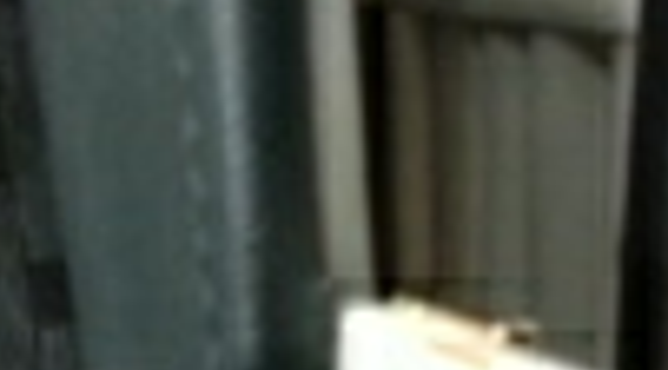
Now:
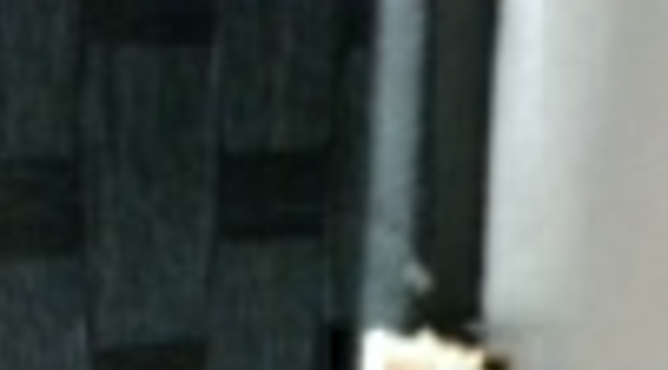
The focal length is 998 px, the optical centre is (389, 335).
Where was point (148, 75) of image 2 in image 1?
out of view
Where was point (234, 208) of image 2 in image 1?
out of view
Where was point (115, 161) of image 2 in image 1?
out of view
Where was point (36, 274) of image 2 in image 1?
out of view
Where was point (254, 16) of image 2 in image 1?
out of view
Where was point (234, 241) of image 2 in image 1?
out of view
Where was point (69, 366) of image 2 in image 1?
out of view
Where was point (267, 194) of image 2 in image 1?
out of view
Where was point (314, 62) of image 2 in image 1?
out of view
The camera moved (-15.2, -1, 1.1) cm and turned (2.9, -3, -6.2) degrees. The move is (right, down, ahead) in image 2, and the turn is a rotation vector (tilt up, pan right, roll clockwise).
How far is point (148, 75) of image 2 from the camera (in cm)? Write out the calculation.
In image 1: out of view, so can't triangulate
Depth ≈ 27.5 cm
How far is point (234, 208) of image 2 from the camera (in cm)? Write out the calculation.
In image 1: out of view, so can't triangulate
Depth ≈ 30.4 cm
